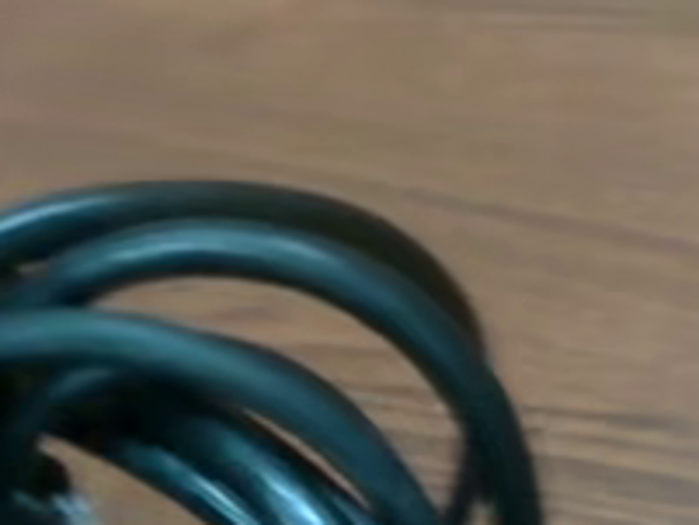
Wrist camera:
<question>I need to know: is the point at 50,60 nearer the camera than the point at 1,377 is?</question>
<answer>No</answer>
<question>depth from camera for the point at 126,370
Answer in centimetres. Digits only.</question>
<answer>9.4</answer>
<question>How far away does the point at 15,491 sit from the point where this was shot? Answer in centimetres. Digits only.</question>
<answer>9.8</answer>
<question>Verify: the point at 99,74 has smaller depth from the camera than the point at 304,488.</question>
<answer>No</answer>
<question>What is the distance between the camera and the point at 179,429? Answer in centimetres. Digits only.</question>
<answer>9.5</answer>
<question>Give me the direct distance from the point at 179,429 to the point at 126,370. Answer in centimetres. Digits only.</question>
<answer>0.6</answer>
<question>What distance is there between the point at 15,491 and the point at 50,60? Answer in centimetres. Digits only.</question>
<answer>66.0</answer>
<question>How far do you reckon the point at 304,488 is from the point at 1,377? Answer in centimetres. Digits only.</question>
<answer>2.7</answer>
